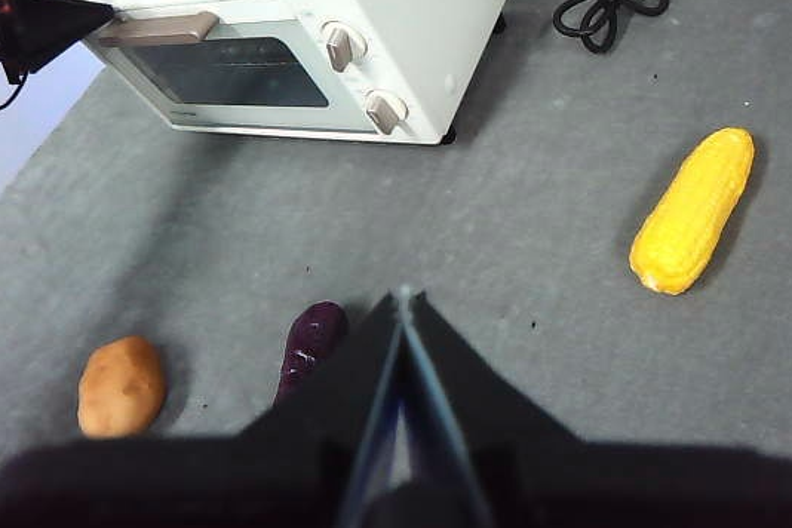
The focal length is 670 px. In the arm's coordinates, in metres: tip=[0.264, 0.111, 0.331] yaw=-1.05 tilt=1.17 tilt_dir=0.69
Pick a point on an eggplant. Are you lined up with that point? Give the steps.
Eggplant: pixel (313, 346)
Spot straight below the gripper: below the picture
Offset right in the picture ≈ -0.180 m
Offset up in the picture ≈ 0.175 m
Picture right, in the arm's axes = (cos(yaw), sin(yaw)) = (cos(-1.05), sin(-1.05)) = (0.498, -0.867)
Picture up, in the arm's axes = (-sin(yaw), cos(yaw)) = (0.867, 0.498)
Move = offset right × picture right + offset up × picture up = -0.180 × (0.498, -0.867) + 0.175 × (0.867, 0.498) = (0.062, 0.243) m
New position = tip + move = (0.264, 0.111) + (0.062, 0.243) = (0.326, 0.354) m
Distance to move = √(0.062² + 0.243²) = 0.251 m
Lined up (within 0.02 m)? 0.251 ≥ 0.02, so no
